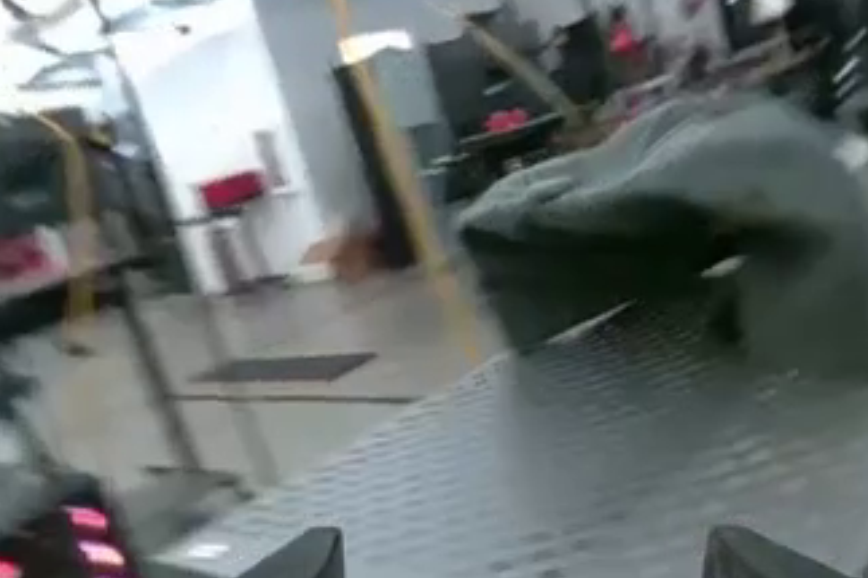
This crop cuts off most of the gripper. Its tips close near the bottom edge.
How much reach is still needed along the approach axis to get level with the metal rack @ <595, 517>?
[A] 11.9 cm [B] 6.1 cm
A
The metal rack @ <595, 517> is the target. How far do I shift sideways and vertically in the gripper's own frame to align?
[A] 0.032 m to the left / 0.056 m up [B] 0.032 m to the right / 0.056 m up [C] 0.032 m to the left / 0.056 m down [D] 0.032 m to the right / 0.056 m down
D
